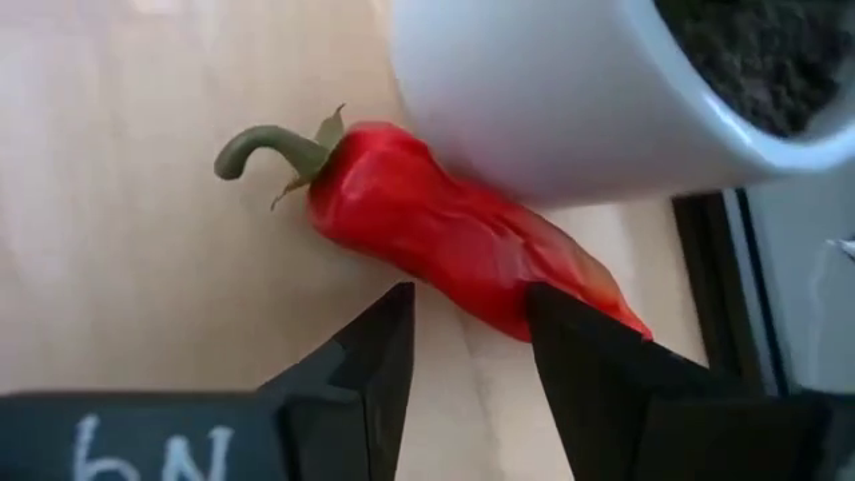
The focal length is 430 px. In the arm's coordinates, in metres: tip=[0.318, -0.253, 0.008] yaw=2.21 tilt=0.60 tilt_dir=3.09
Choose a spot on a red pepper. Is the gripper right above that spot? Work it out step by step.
Red pepper: pixel (453, 229)
Going straight down, the gripper lands at: (468, 311)
Offset right in the image ≈ -0.007 m
Offset up in the image ≈ 0.020 m
Image right, in the arm's axes = (cos(yaw), sin(yaw)) = (cos(2.21), sin(2.21)) = (-0.597, 0.803)
Image up, in the arm's axes = (-sin(yaw), cos(yaw)) = (-0.803, -0.597)
Move = offset right * image right + offset up * image up = -0.007 * (-0.597, 0.803) + 0.020 * (-0.803, -0.597) = (-0.012, -0.018) m
Goal = tip + move = (0.318, -0.253) + (-0.012, -0.018) = (0.306, -0.271) m
Distance to move = sqrt((-0.012)^2 + (-0.018)^2) = 0.022 m
Lined up (within 0.02 m)? 0.022 >= 0.02, so no
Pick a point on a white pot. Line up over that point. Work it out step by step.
White pot: pixel (589, 92)
Going straight down, the gripper lands at: (468, 311)
Offset right in the image ≈ 0.009 m
Offset up in the image ≈ 0.046 m
Image right, in the arm's axes = (cos(yaw), sin(yaw)) = (cos(2.21), sin(2.21)) = (-0.597, 0.803)
Image up, in the arm's axes = (-sin(yaw), cos(yaw)) = (-0.803, -0.597)
Move = offset right * image right + offset up * image up = 0.009 * (-0.597, 0.803) + 0.046 * (-0.803, -0.597) = (-0.042, -0.020) m
Goal = tip + move = (0.318, -0.253) + (-0.042, -0.020) = (0.276, -0.273) m
Distance to move = sqrt((-0.042)^2 + (-0.020)^2) = 0.047 m
Lined up before the move (within 0.02 m)? 0.047 >= 0.02, so no
